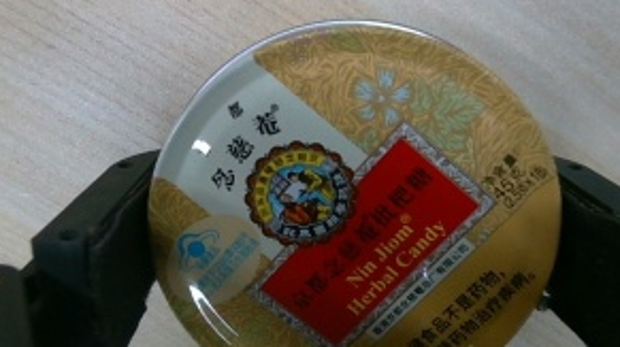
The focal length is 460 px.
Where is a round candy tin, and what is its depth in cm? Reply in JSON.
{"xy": [354, 194], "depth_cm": 6.8}
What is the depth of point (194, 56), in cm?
9.5
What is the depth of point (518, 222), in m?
0.069
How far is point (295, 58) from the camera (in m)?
0.063
